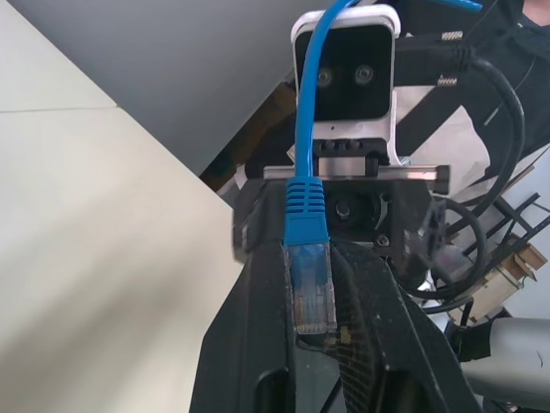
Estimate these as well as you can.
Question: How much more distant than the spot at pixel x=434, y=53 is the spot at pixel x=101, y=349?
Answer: 4.0 inches

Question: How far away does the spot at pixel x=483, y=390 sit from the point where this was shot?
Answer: 12.6 inches

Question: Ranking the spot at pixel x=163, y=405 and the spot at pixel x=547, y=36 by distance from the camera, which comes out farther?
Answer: The spot at pixel x=547, y=36

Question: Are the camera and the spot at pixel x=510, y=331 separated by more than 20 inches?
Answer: No

